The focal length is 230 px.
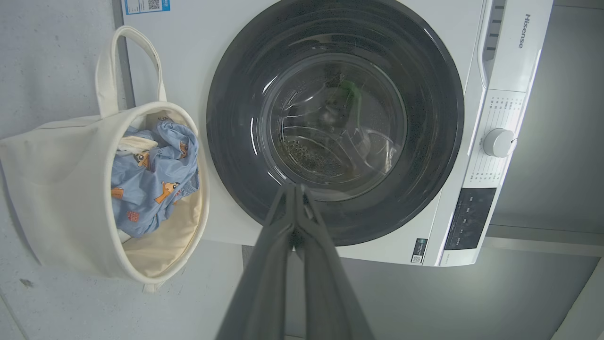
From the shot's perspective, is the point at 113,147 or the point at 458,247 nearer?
the point at 113,147

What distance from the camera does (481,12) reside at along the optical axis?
0.382 meters

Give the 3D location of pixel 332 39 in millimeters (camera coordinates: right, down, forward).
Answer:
(58, -232, 426)

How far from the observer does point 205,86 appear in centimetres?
46.7

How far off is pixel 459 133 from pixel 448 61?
0.129 metres

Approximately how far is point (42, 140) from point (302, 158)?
41.9 cm

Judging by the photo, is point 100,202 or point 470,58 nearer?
point 100,202

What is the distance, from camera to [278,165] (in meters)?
0.525

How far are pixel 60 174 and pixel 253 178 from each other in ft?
0.981

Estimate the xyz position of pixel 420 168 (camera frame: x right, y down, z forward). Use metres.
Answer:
(0.234, 0.007, 0.454)

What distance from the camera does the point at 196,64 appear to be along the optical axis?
45.9 cm

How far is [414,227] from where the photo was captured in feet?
1.731

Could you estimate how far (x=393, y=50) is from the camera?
40.9 centimetres

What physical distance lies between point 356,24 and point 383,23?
4.6 centimetres

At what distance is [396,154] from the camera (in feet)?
1.601

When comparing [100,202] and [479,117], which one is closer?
[100,202]

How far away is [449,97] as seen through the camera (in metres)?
0.409

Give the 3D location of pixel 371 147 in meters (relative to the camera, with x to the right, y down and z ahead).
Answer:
(0.148, -0.039, 0.494)

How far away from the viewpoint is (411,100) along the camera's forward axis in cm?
43.6

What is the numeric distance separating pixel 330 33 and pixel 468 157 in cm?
37.3

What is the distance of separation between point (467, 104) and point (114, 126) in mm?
566
